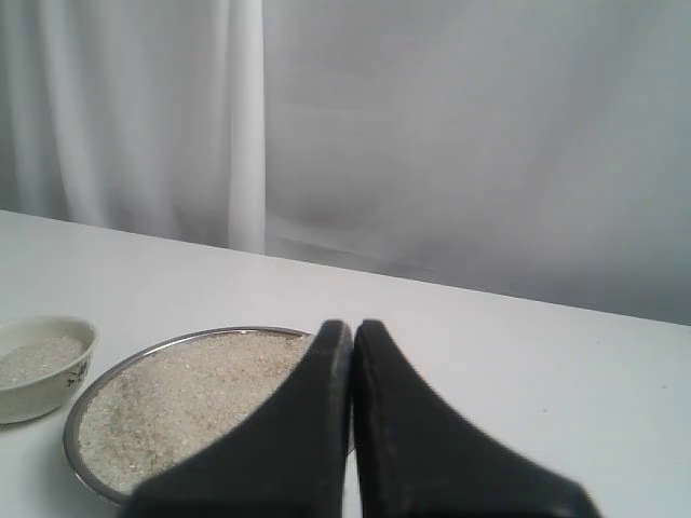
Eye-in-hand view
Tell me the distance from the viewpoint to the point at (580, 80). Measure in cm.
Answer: 69.6
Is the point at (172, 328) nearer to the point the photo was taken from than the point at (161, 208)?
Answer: Yes.
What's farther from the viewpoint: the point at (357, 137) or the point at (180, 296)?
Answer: point at (357, 137)
